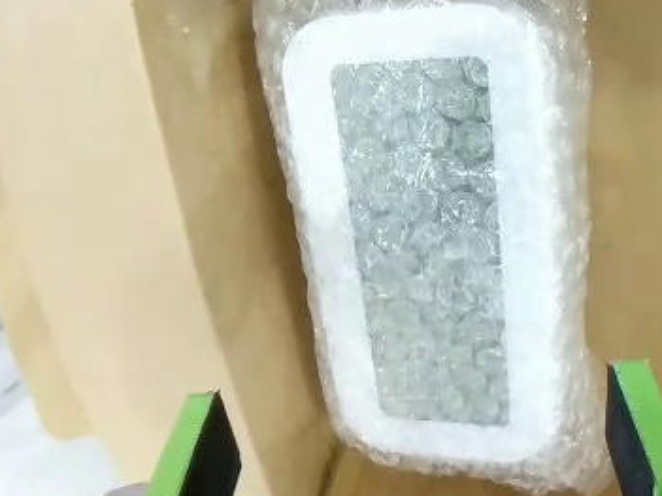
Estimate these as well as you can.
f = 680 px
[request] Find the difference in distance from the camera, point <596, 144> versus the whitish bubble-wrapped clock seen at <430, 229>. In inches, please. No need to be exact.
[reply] 1
